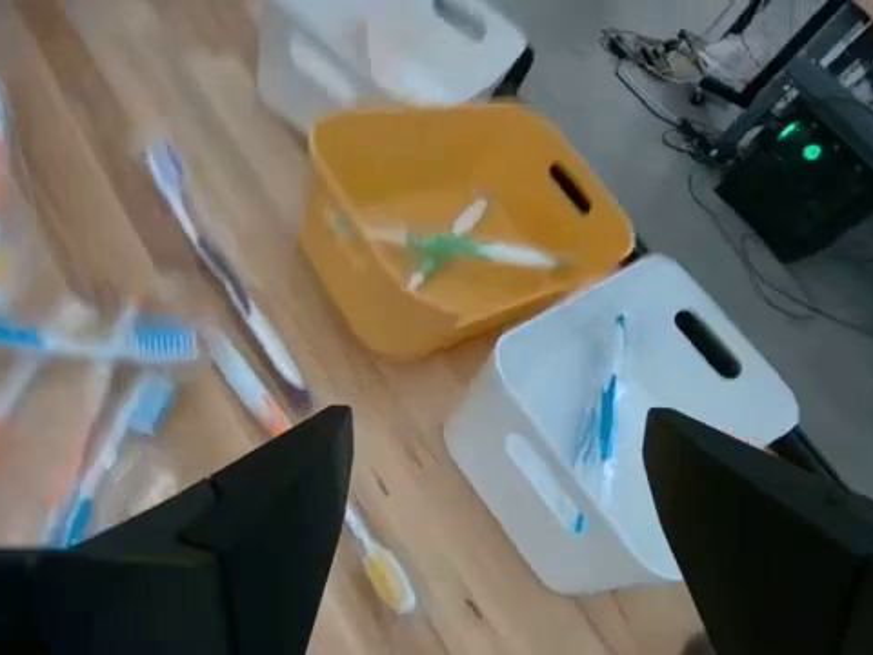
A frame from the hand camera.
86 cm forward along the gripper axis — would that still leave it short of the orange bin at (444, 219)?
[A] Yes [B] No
[B]
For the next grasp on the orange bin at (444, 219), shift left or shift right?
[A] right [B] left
[B]
